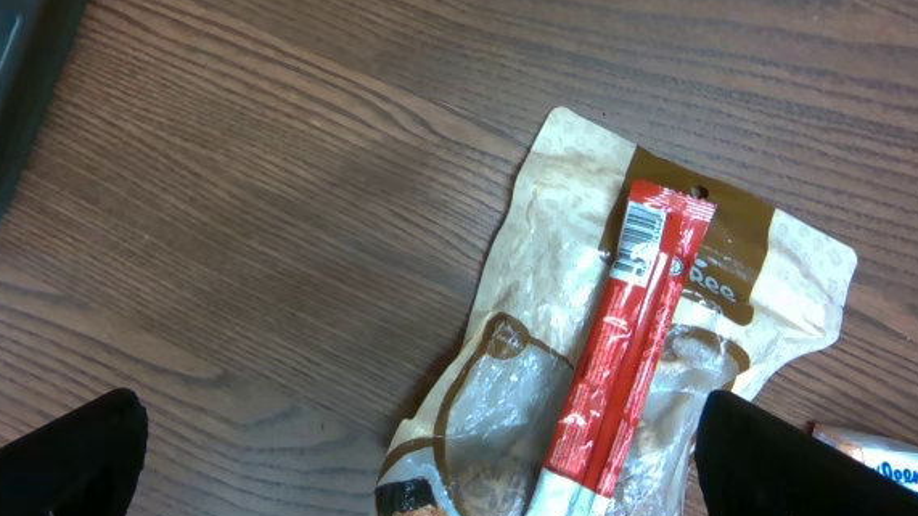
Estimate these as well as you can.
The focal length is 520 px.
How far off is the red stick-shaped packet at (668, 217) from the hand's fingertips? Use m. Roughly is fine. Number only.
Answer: 0.16
